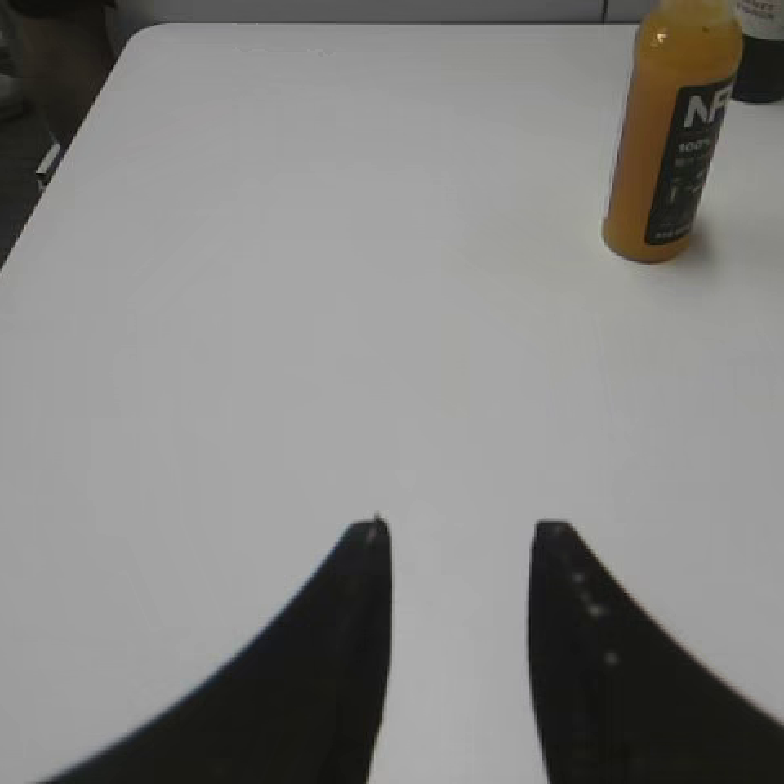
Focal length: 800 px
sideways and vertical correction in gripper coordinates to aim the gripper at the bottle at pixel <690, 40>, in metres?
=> It's 0.097 m to the right and 0.083 m up.
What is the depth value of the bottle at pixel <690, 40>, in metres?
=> I'd estimate 0.334 m.
